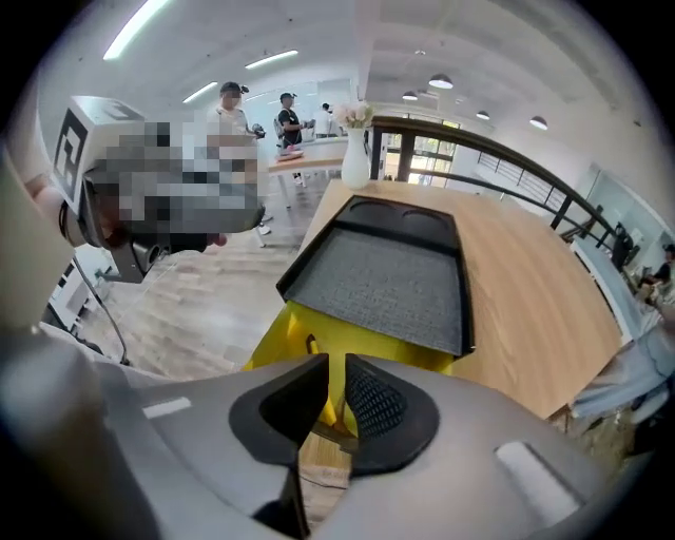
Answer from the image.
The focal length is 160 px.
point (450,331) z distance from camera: 0.134 meters
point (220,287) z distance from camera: 1.194 meters
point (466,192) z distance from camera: 0.561 meters
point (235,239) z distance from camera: 1.664 meters
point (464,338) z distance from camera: 0.123 meters
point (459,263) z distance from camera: 0.182 meters
